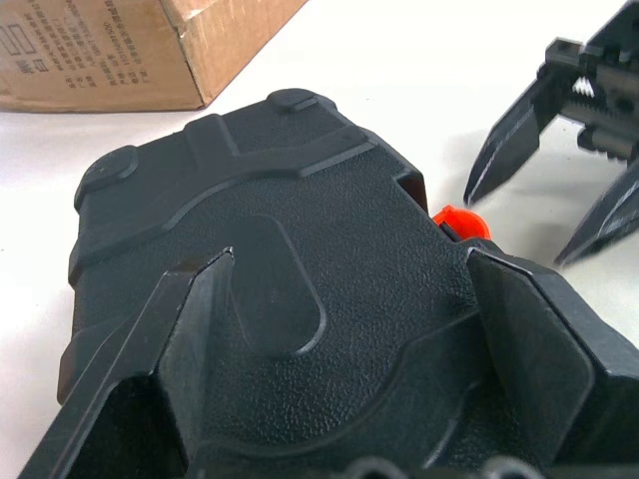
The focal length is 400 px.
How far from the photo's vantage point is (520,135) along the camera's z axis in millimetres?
181

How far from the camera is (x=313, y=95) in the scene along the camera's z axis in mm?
195

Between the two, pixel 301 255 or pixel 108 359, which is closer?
pixel 108 359

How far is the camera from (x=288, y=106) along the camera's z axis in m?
0.19

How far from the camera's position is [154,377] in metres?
0.06

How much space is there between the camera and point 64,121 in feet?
1.15

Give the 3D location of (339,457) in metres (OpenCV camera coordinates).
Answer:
(0.004, 0.043, 0.077)

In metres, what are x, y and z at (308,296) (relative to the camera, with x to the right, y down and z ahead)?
(-0.003, 0.015, 0.107)

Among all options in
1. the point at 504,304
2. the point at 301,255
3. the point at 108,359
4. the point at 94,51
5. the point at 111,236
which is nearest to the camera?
the point at 108,359

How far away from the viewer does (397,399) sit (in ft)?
0.28

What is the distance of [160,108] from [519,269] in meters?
0.35

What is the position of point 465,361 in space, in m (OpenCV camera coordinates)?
(0.033, 0.027, 0.089)

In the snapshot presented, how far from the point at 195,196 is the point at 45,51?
0.31 metres

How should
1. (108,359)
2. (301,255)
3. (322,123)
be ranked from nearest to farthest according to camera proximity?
1. (108,359)
2. (301,255)
3. (322,123)

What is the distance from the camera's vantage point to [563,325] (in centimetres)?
6.4

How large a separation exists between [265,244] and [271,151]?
55mm

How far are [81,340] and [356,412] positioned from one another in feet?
0.27

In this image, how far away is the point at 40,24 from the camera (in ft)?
1.05

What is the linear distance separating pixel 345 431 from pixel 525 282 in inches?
1.83

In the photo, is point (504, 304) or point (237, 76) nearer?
point (504, 304)

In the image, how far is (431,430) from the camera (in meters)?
0.08

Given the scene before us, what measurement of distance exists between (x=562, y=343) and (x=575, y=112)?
0.536 ft
